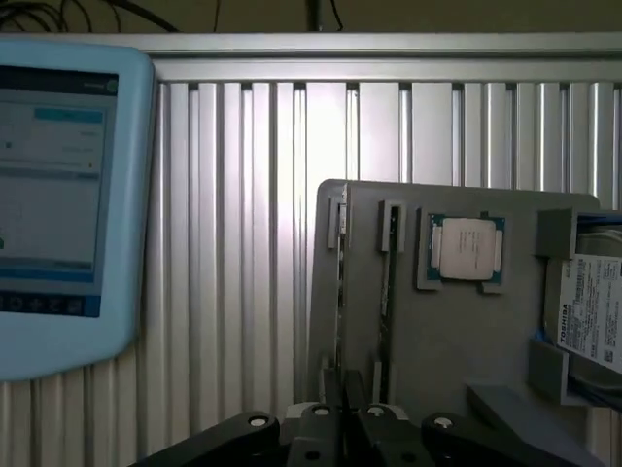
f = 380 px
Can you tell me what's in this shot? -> A dark gripper over a ribbed metal table, with a grey fixture holding computer parts and a light blue-framed screen on the left.
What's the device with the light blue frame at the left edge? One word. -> Tablet
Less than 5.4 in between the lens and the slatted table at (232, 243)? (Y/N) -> N.
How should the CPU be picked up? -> Grip it lightly by its edges and keep off the contacts underneath.
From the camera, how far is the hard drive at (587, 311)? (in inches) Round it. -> About 9 in.
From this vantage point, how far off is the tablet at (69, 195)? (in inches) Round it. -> About 10 in.
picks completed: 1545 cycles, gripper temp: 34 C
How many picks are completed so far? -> 1545 cycles of picks are completed.
